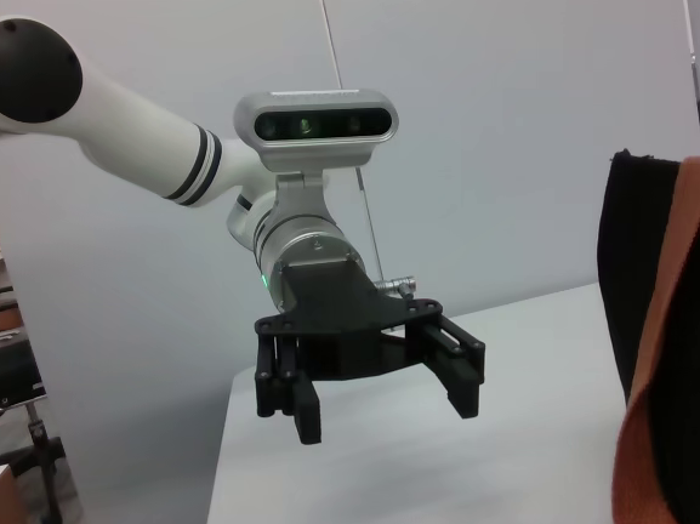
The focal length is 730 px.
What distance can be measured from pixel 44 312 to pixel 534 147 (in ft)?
1.918

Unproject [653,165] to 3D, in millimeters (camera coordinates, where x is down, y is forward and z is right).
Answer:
(-40, 307, 127)

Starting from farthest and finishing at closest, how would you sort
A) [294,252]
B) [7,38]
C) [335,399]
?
[335,399] → [294,252] → [7,38]

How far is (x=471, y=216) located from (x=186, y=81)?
354mm

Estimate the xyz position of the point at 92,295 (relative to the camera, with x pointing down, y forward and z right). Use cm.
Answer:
(3.7, 82.8, -28.5)

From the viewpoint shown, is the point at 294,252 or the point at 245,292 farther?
the point at 245,292

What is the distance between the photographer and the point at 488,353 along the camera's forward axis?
70.2cm

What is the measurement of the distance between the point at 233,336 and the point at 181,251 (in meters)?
0.114

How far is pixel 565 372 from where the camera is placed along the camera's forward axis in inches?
24.24

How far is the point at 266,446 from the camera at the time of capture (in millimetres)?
596

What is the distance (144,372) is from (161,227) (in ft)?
0.552

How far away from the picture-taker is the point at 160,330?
0.842 m

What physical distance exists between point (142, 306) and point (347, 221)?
25.0cm

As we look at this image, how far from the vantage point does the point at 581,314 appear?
761mm

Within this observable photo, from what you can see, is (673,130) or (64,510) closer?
(673,130)

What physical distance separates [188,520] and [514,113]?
24.01 inches

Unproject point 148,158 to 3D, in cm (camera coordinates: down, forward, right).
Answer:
(-6.9, 49.3, -13.3)

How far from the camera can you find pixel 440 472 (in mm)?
491

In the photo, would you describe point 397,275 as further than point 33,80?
Yes

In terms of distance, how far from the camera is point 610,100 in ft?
2.813

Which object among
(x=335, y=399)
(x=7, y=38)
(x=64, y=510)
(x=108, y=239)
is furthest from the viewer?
(x=64, y=510)

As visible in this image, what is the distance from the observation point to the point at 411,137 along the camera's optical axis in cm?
84.1

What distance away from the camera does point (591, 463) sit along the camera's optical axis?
0.460m
